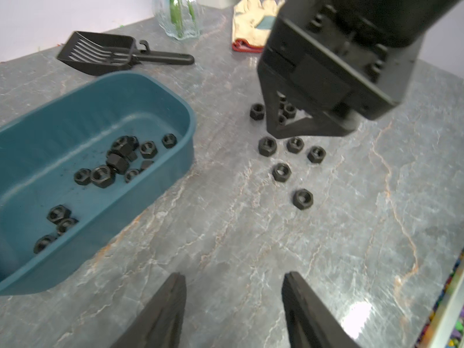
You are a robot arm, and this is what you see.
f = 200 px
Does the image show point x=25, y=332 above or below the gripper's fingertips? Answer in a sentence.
Point x=25, y=332 appears below the gripper's fingertips in the image.
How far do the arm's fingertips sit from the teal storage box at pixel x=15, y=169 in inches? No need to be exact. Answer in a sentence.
From the fingertips, the distance to the teal storage box comes to 12 in.
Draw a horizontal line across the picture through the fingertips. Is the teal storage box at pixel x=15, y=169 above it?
Yes.
